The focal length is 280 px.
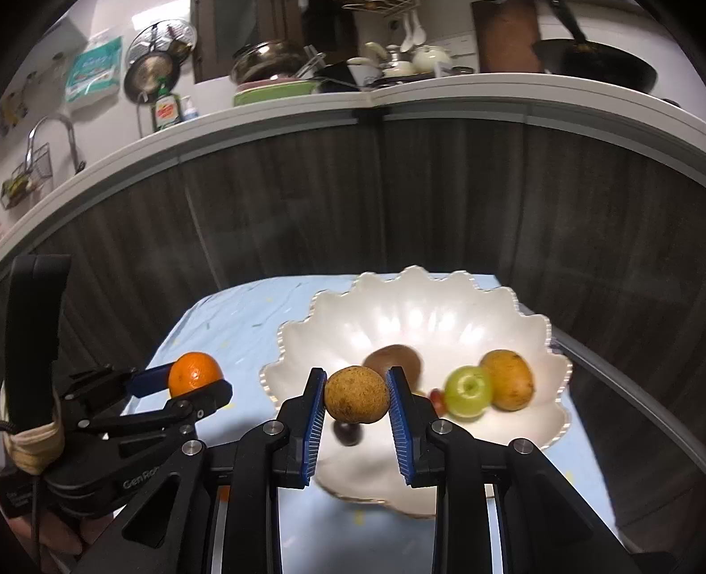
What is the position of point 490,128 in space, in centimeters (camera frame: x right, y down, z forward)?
(21.7, -25.7, 34.8)

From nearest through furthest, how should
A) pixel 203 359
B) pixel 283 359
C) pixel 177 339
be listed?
pixel 203 359
pixel 283 359
pixel 177 339

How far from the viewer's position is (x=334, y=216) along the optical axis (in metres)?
0.647

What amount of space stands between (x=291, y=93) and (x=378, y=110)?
1.125 ft

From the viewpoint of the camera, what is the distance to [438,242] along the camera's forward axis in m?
0.568

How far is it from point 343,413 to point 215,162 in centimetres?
53.3

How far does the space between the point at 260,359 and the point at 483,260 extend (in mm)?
418

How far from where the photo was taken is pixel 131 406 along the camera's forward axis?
26.0 centimetres

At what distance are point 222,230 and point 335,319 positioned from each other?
35.5 cm

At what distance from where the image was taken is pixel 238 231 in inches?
21.33

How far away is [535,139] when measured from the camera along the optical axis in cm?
28.9

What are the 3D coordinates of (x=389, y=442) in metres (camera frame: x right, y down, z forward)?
(0.034, 0.142, 0.221)

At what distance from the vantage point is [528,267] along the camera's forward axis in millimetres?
390

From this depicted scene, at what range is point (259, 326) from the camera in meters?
0.397

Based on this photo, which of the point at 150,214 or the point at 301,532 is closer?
the point at 301,532

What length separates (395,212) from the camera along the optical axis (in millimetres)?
664

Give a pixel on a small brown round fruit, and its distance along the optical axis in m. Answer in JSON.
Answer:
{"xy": [357, 394], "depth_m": 0.099}

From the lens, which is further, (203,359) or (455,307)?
(455,307)
